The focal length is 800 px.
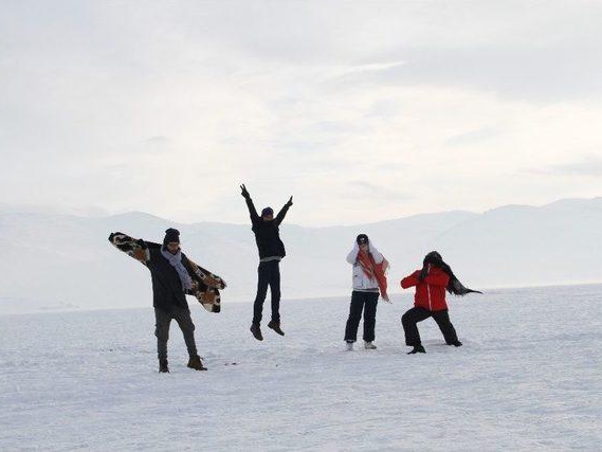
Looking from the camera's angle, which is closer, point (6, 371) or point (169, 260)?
point (169, 260)

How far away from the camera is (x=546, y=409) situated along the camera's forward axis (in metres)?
8.02

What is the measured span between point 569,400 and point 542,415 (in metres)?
0.83

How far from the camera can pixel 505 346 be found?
14.5 meters

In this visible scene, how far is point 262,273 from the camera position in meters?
14.2

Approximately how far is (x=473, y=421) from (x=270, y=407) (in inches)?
96.6

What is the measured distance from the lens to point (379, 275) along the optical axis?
48.0 ft

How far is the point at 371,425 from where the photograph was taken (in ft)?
25.1

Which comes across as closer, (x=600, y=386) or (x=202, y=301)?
(x=600, y=386)

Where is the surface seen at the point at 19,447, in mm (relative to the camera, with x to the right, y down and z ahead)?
(-2660, 2090, 7552)

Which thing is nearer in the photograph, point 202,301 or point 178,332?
point 202,301

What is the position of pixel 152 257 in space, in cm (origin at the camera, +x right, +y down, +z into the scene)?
(-233, 50, 1260)

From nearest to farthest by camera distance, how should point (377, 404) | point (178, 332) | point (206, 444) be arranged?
point (206, 444) → point (377, 404) → point (178, 332)

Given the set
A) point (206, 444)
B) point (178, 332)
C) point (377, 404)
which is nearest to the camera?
point (206, 444)

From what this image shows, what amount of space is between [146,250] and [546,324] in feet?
43.7

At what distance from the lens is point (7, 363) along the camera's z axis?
1697 centimetres

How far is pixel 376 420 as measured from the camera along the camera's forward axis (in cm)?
786

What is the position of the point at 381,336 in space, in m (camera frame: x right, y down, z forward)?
(2.22, 3.04, 22.15)

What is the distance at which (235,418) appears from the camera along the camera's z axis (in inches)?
330

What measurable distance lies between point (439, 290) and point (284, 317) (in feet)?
133

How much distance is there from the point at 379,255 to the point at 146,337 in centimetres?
1769

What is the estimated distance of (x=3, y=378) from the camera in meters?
13.8

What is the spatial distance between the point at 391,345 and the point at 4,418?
8055 mm
